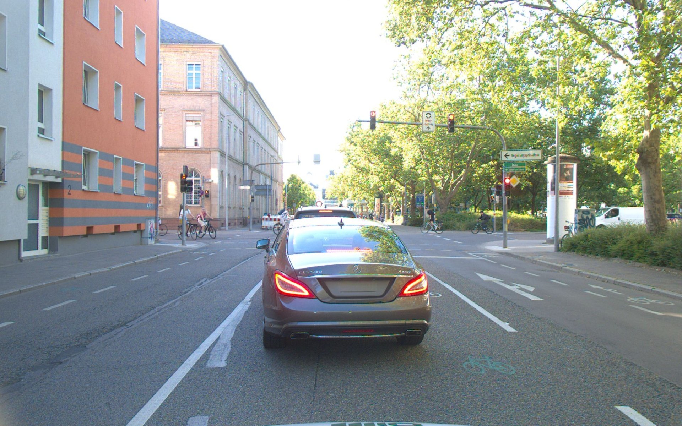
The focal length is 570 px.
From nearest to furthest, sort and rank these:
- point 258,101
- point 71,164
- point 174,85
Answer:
point 71,164 < point 174,85 < point 258,101

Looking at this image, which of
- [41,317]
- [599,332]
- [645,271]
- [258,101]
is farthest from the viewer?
[258,101]

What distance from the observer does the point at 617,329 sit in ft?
26.1

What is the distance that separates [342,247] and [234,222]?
46.0 metres

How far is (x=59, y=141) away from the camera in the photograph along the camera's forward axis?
17.6 m

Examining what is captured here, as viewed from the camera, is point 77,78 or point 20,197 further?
point 77,78

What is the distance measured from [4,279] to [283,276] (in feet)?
31.4

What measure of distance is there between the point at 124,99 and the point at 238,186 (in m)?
31.0

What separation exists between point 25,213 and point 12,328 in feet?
29.3

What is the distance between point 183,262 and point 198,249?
6.28 metres

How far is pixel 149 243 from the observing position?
2567 cm

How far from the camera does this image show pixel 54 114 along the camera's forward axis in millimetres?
17317

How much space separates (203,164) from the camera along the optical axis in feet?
145

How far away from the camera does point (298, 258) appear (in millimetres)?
5638

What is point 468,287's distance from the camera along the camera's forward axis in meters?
12.1

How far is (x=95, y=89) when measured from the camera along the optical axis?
20.4 meters

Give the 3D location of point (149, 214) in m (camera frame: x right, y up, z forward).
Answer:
(-8.95, -0.23, 26.00)

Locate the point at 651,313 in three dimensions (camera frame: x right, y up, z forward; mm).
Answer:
(4970, -1619, 9340)

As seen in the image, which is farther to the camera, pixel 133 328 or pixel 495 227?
pixel 495 227

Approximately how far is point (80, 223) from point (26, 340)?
12.8 metres

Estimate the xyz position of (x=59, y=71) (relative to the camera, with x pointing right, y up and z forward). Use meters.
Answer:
(-8.80, 4.03, 17.57)

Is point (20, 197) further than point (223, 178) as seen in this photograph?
No

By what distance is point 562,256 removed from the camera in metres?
20.0
